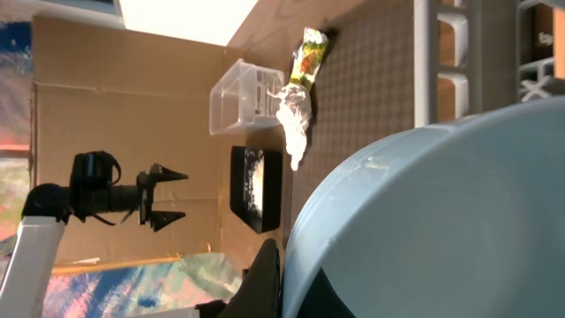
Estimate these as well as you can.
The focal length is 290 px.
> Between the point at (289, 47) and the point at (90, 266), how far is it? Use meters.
Around 0.997 m.
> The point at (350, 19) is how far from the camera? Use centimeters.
It's roughly 39.7 cm from the lens.
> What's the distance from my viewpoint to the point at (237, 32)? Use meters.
Depth: 0.950 m.
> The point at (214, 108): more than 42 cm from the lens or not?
Yes
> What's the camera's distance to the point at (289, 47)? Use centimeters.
58.1 cm.
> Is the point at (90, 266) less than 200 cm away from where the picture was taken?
Yes
